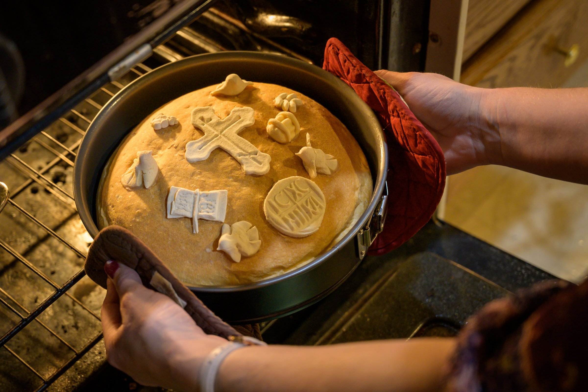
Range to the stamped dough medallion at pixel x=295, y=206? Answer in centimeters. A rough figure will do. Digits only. 53
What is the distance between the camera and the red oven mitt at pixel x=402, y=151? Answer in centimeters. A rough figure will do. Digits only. 58
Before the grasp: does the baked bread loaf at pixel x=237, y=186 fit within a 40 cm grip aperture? yep
